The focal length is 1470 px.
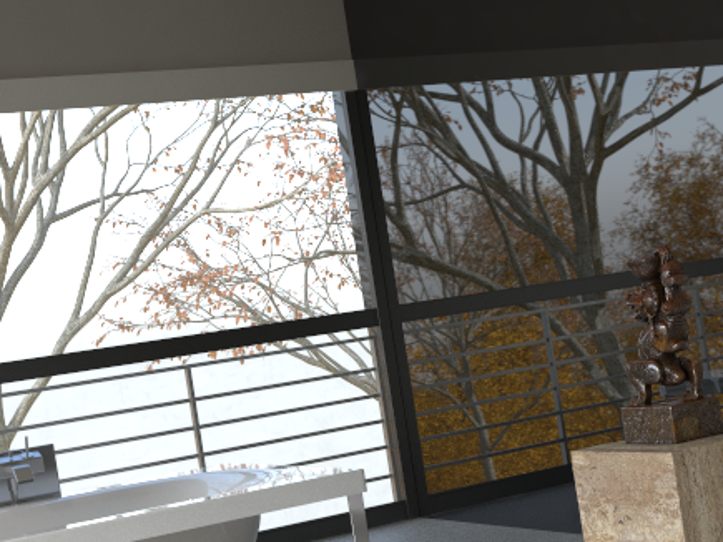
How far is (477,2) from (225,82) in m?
1.42

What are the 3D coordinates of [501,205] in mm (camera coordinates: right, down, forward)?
(605, -283, 6383)

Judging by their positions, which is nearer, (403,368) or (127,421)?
(403,368)

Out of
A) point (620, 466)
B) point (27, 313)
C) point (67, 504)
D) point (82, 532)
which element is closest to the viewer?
point (620, 466)

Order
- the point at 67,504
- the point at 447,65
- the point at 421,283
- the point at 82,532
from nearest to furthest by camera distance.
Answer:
the point at 82,532
the point at 67,504
the point at 447,65
the point at 421,283

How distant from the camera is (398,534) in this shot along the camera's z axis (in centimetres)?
694

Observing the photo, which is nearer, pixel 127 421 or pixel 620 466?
pixel 620 466

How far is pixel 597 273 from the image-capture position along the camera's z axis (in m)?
5.80

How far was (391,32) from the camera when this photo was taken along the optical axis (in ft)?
23.2

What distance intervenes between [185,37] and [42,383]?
13.2 meters

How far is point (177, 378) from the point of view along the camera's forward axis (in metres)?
8.64

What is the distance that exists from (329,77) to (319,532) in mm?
2255

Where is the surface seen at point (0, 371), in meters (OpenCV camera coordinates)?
(-1.60, 0.45, 6.59)

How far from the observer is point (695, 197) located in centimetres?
522

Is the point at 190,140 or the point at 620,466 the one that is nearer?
the point at 620,466

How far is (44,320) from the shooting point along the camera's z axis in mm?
8270

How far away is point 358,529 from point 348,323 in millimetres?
2276

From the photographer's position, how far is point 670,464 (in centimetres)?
264

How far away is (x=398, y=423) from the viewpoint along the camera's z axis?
740 cm

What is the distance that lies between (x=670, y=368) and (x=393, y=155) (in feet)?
14.6

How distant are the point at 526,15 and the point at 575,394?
156 cm

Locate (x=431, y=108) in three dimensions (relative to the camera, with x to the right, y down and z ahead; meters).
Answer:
(0.32, -0.74, 6.82)

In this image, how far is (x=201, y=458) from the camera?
10.2 metres
